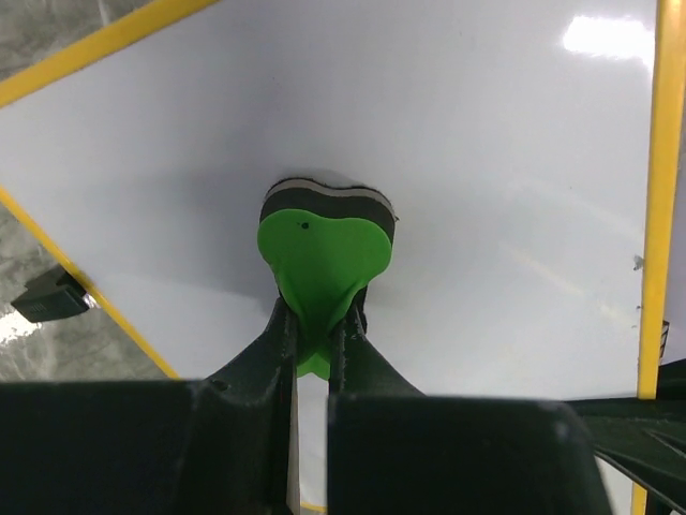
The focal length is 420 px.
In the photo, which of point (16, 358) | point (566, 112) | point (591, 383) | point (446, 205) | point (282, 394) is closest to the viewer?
point (282, 394)

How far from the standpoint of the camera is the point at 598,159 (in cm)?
10.2

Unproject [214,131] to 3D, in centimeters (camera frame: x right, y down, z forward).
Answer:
(-3.7, -3.7, 12.1)

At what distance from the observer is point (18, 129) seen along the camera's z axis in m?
0.14

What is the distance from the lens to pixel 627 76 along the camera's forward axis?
90 mm

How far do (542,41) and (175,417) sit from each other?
0.10 metres

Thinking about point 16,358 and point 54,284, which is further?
point 16,358

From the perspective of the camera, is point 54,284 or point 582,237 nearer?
point 582,237

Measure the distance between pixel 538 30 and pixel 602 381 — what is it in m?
0.12

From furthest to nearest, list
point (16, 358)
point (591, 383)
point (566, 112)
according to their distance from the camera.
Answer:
point (16, 358) > point (591, 383) > point (566, 112)

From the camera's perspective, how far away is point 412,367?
0.558 feet

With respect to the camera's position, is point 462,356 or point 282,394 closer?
point 282,394

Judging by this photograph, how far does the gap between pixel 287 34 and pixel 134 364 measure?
192mm

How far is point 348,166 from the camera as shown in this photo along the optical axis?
0.12 meters

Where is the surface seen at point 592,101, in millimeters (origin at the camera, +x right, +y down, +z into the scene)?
(57, -36, 95)

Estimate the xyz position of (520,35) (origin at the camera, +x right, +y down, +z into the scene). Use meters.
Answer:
(0.039, -0.049, 0.090)

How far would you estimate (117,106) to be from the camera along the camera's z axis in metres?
0.12

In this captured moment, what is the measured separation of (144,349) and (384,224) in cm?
14.6

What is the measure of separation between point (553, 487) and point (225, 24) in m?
0.11

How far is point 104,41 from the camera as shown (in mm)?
112

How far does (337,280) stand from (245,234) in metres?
0.04

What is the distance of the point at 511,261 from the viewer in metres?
0.13

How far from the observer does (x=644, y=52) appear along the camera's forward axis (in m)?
0.09
